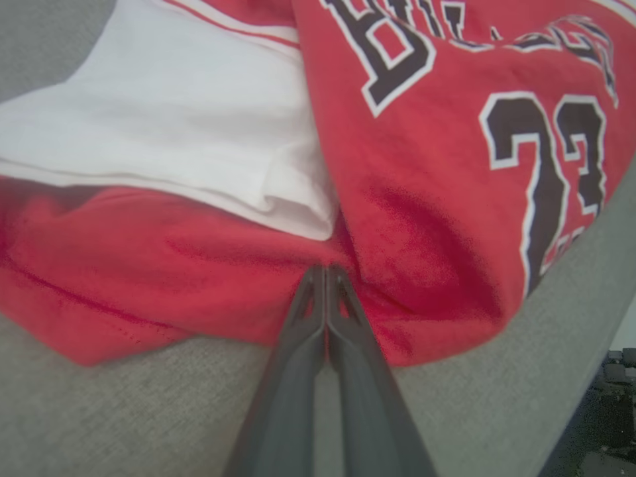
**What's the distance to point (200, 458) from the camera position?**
9.9 centimetres.

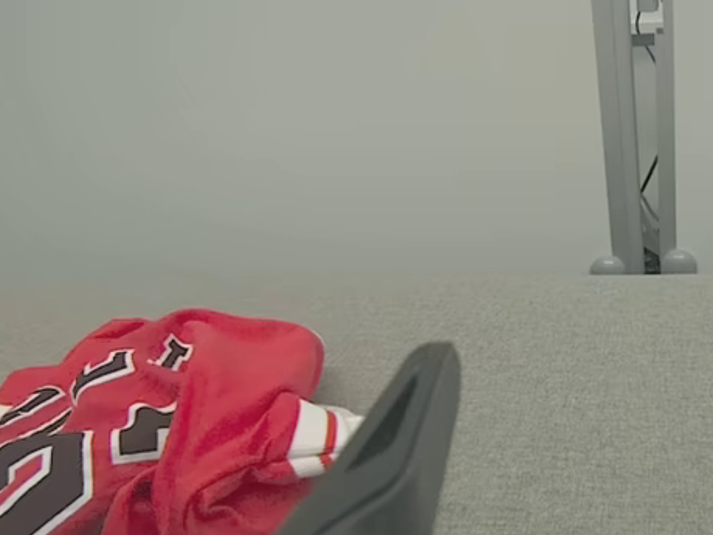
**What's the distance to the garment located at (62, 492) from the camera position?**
27.8 centimetres.

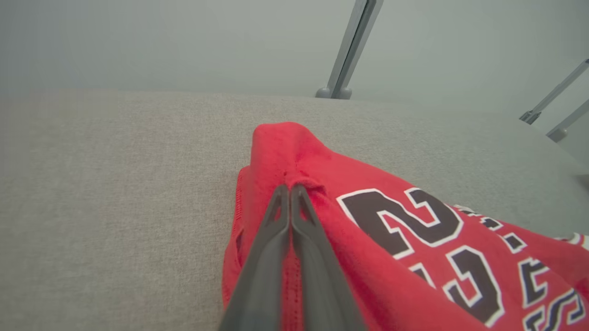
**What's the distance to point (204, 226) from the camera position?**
16.4 centimetres.

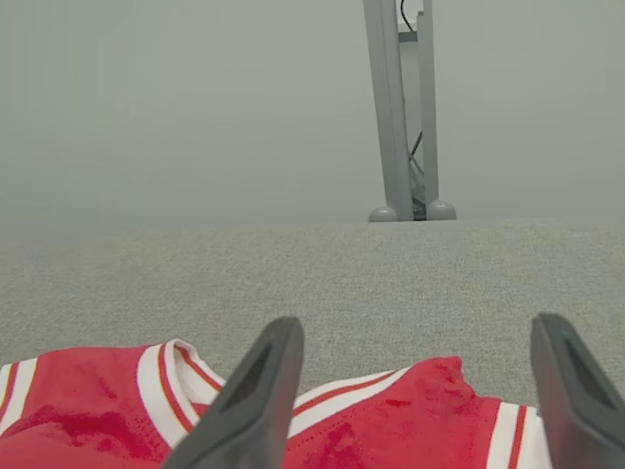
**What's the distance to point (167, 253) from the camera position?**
44.8 centimetres.

